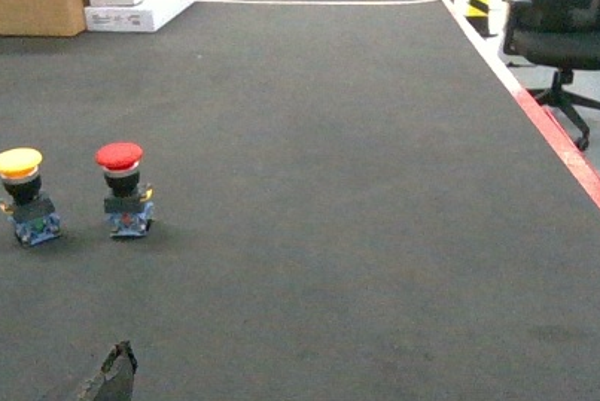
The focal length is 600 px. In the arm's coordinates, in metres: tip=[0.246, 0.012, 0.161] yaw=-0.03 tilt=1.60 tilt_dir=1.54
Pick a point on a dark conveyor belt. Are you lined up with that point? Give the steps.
Dark conveyor belt: at (375, 301)
Spot straight below the gripper: below the picture
Gap right in the picture ≈ 0.034 m
Gap up in the picture ≈ 0.297 m
Picture right, in the arm's axes = (cos(yaw), sin(yaw)) = (cos(-0.03), sin(-0.03)) = (1.000, -0.030)
Picture up, in the arm's axes = (-sin(yaw), cos(yaw)) = (0.030, 1.000)
Move = gap right * picture right + gap up * picture up = 0.034 * (1.000, -0.030) + 0.297 * (0.030, 1.000) = (0.043, 0.296) m
New position = tip + move = (0.246, 0.012) + (0.043, 0.296) = (0.289, 0.308) m
Distance to move = sqrt(0.043^2 + 0.296^2) = 0.299 m
Lined up (within 0.02 m)? 0.299 >= 0.02, so no
